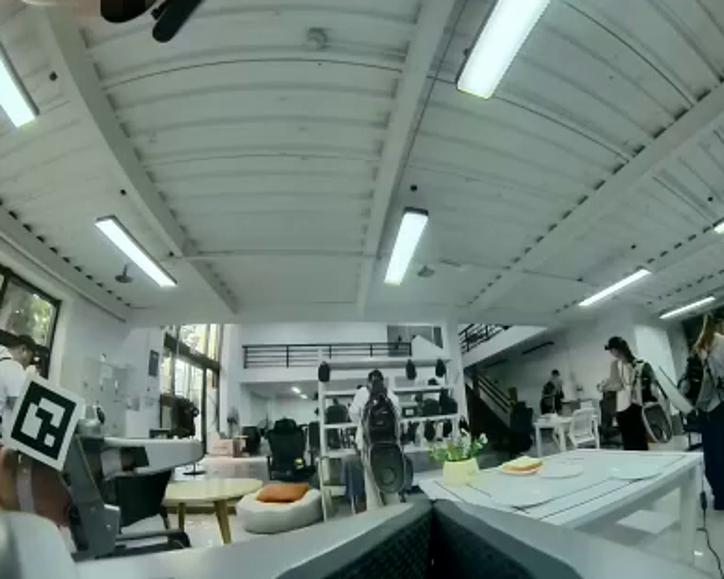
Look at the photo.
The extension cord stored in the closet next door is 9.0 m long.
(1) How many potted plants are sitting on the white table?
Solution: There is one potted plant on the white table.
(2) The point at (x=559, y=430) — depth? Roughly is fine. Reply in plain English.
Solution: The depth of the point at (x=559, y=430) is 9 ft.
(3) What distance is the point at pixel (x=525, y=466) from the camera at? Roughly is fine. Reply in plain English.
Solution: Measured from the camera, the point at pixel (x=525, y=466) is 2 ft away.
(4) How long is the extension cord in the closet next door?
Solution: 9.0 m
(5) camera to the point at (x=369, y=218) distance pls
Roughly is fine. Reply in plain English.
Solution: Measured from the camera, the point at (x=369, y=218) is 9 ft away.
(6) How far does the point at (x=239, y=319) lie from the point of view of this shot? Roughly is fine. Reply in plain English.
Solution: The depth of the point at (x=239, y=319) is 15 ft.
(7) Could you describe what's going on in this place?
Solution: This is a bright, open indoor space with a white ribbed ceiling, long light fixtures, tables, chairs and a white shelf unit. Several people are standing around, some of them wearing gear on their backs. A white table on the right holds plates and a potted plant, and a black-and-white square marker is visible on the left.
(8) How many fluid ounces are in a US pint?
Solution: There are 16 US fluid ounces in a US pint.
